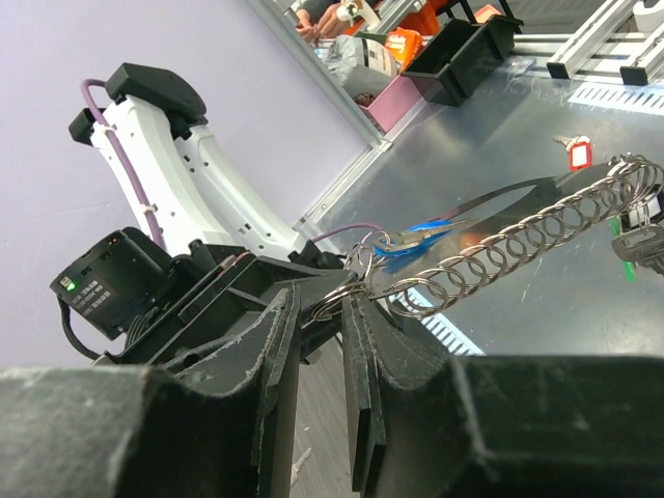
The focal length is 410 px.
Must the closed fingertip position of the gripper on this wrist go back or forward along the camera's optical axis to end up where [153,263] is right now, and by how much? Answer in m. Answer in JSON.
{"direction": "forward", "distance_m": 0.124}

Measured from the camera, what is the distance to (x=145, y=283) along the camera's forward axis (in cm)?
25.8

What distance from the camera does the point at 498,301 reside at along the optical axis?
0.459 metres

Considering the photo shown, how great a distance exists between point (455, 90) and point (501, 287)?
387mm

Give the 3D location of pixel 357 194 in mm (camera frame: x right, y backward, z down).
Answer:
(46, -773, -107)

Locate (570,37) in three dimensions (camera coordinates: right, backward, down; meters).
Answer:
(0.370, -0.629, -0.333)

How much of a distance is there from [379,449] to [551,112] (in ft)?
2.052

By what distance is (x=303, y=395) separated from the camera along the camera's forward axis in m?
0.574

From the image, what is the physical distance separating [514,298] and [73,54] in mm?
686

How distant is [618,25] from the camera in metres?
0.569

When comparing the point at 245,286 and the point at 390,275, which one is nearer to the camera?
the point at 390,275

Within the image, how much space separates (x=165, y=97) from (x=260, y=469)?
16.55 inches

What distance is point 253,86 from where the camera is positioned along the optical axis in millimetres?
703

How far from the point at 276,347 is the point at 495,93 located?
27.54 inches

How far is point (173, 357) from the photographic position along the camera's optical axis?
0.185 meters

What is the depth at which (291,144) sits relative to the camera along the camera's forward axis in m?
0.774

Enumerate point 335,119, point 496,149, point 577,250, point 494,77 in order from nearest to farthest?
point 577,250 → point 496,149 → point 494,77 → point 335,119

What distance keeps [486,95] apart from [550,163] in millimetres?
224

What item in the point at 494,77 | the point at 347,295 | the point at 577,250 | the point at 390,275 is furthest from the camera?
the point at 494,77

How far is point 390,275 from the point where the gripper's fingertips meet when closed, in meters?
0.031

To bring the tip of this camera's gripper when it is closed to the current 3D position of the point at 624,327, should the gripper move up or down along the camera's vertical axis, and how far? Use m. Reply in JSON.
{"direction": "down", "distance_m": 0.050}

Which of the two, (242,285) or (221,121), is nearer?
(242,285)

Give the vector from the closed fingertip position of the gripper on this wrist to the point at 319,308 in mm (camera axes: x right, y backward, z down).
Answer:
(-2, -7, 4)

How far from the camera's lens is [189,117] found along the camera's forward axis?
1.465 feet

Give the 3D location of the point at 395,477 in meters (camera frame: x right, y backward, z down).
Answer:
(0.010, -0.065, 0.036)

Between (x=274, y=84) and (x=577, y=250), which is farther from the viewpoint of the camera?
(x=274, y=84)

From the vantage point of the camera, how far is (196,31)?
0.635 meters
